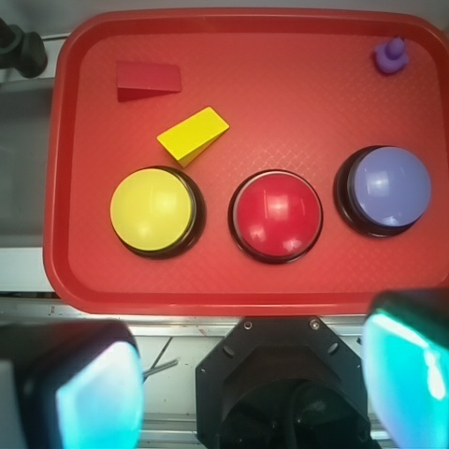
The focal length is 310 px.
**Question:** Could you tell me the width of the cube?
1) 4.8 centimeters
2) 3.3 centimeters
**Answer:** 2

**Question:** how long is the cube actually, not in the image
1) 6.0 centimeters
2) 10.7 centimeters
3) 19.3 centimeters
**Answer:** 1

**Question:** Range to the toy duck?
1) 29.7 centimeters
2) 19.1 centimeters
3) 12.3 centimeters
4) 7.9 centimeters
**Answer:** 1

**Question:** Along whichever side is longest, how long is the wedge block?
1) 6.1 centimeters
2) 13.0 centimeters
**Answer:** 1

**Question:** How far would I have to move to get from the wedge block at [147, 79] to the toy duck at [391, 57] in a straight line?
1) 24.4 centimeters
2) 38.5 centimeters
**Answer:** 1

